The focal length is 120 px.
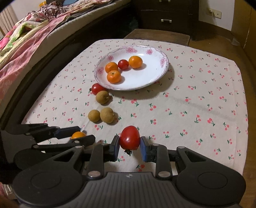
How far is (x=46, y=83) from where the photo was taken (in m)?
0.37

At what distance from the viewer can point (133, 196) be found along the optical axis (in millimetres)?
40

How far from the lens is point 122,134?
0.15 metres

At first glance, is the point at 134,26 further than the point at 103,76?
Yes

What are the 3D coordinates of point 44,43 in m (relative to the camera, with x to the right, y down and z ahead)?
(-0.313, -0.251, 0.302)

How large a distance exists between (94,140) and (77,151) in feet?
0.40

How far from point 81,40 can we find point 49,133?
487 millimetres

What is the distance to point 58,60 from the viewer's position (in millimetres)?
390

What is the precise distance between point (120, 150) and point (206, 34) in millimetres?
1383

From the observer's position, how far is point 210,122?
19.1 cm

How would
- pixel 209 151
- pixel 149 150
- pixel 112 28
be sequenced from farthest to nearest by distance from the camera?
pixel 112 28, pixel 209 151, pixel 149 150

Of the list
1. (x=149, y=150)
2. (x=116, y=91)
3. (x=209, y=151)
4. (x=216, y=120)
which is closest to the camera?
(x=149, y=150)

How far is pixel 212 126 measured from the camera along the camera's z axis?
0.19m

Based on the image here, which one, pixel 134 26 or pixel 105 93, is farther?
pixel 134 26

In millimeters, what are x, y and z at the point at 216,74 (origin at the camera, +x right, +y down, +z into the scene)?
(237, -100, 248)

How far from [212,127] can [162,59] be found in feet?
0.65

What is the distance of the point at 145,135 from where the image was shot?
210 millimetres

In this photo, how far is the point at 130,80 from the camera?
0.28 m

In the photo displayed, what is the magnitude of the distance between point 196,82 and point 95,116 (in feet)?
0.80

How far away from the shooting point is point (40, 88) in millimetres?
346

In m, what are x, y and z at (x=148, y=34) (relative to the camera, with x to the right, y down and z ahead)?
(0.085, -0.341, 0.448)

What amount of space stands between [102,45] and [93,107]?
0.32m

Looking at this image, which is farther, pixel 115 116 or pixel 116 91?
pixel 116 91
